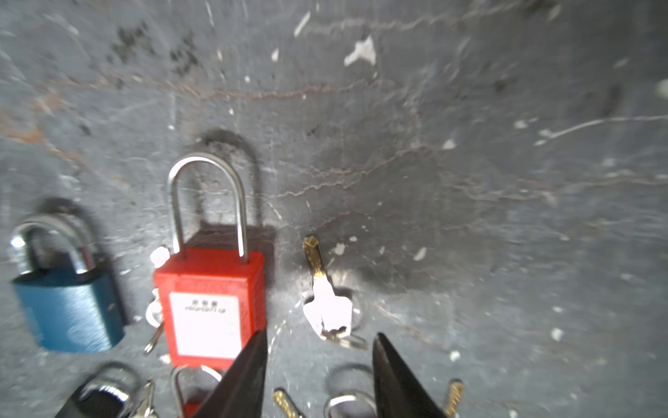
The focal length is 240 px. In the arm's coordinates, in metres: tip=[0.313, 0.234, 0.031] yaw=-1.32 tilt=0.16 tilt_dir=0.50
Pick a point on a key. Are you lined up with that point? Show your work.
Key: pixel (328, 312)
Spot straight below the gripper: (318, 304)
Error right in the picture ≈ 0.005 m
Error up in the picture ≈ -0.004 m
Picture right, in the arm's axes = (cos(yaw), sin(yaw)) = (cos(-1.32), sin(-1.32)) = (0.248, -0.969)
Picture up, in the arm's axes = (-sin(yaw), cos(yaw)) = (0.969, 0.248)
Move = error right * picture right + error up * picture up = 0.005 * (0.248, -0.969) + (-0.004) * (0.969, 0.248) = (-0.003, -0.006) m
Goal = tip + move = (0.313, 0.234) + (-0.003, -0.006) = (0.310, 0.228) m
Distance to move = sqrt((-0.003)^2 + (-0.006)^2) = 0.007 m
Lined up (within 0.02 m)? 0.007 < 0.02, so yes
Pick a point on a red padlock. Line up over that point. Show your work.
Red padlock: pixel (209, 283)
Spot straight below the gripper: (318, 304)
Error right in the picture ≈ -0.041 m
Error up in the picture ≈ 0.024 m
Picture right, in the arm's axes = (cos(yaw), sin(yaw)) = (cos(-1.32), sin(-1.32)) = (0.248, -0.969)
Picture up, in the arm's axes = (-sin(yaw), cos(yaw)) = (0.969, 0.248)
Move = error right * picture right + error up * picture up = -0.041 * (0.248, -0.969) + 0.024 * (0.969, 0.248) = (0.013, 0.046) m
Goal = tip + move = (0.313, 0.234) + (0.013, 0.046) = (0.326, 0.280) m
Distance to move = sqrt(0.013^2 + 0.046^2) = 0.048 m
Lined up before the move (within 0.02 m)? 0.048 >= 0.02, so no
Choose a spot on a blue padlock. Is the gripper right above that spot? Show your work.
Blue padlock: pixel (68, 298)
Spot straight below the gripper: (318, 304)
Error right in the picture ≈ -0.107 m
Error up in the picture ≈ 0.012 m
Picture right, in the arm's axes = (cos(yaw), sin(yaw)) = (cos(-1.32), sin(-1.32)) = (0.248, -0.969)
Picture up, in the arm's axes = (-sin(yaw), cos(yaw)) = (0.969, 0.248)
Move = error right * picture right + error up * picture up = -0.107 * (0.248, -0.969) + 0.012 * (0.969, 0.248) = (-0.015, 0.107) m
Goal = tip + move = (0.313, 0.234) + (-0.015, 0.107) = (0.298, 0.341) m
Distance to move = sqrt((-0.015)^2 + 0.107^2) = 0.108 m
Lined up (within 0.02 m)? 0.108 >= 0.02, so no
